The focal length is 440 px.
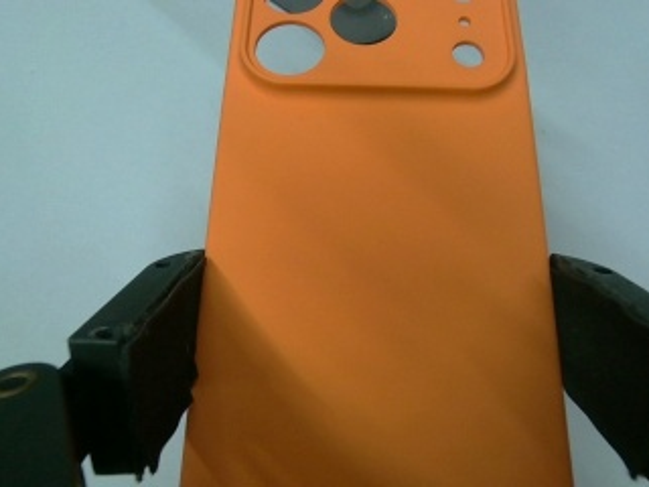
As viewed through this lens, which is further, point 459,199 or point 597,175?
point 597,175

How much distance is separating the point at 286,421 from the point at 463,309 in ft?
0.12

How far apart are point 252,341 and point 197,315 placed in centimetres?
1.1

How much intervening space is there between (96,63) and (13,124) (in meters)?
0.04

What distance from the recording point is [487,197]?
0.09 meters

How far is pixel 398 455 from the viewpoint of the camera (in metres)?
0.07

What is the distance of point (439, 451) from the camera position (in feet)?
0.24

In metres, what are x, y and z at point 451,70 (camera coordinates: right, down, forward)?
(0.026, -0.036, 0.091)

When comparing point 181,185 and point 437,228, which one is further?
point 181,185

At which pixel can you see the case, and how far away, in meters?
[378,203], 0.085 meters

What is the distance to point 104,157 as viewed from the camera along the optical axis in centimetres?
18.2

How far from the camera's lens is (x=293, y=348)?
0.08m

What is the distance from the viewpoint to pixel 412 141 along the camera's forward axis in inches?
3.47

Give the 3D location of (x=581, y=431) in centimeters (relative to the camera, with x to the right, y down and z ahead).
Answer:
(7.6, 5.6, 12.9)

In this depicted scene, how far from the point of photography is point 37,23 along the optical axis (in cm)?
21.5

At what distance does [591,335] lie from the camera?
0.07 m

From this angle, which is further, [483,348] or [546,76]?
[546,76]

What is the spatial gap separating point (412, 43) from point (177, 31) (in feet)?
0.50
